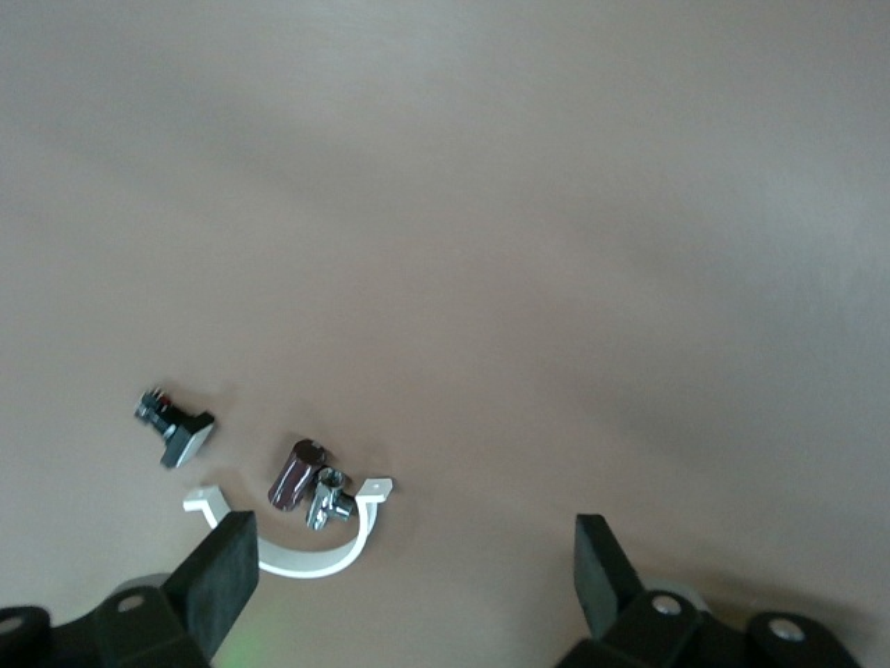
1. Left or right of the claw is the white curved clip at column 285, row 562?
Looks like left.
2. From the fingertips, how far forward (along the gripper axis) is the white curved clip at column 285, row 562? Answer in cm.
About 33.0 centimeters, forward only.
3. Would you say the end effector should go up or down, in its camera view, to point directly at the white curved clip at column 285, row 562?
Go down.
